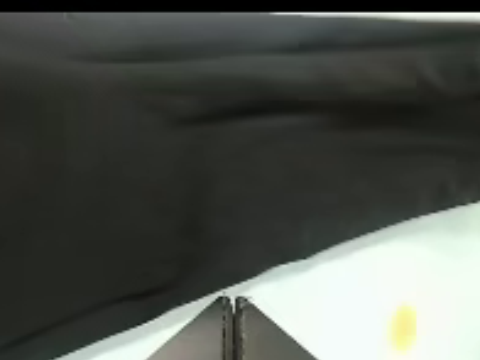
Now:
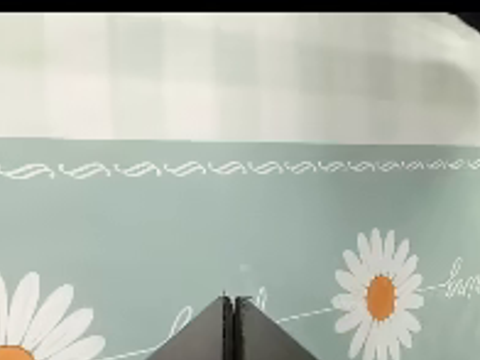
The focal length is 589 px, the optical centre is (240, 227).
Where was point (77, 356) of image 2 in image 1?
out of view
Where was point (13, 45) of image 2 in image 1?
out of view
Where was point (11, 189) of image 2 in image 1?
out of view
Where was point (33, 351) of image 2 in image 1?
out of view
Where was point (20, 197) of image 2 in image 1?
out of view
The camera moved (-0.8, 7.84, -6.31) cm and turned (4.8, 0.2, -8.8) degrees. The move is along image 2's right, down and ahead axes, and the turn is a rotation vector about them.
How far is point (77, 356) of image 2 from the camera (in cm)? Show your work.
In image 1: out of view, so can't triangulate
Depth ≈ 34.3 cm
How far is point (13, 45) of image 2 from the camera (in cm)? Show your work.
In image 1: out of view, so can't triangulate
Depth ≈ 32.6 cm
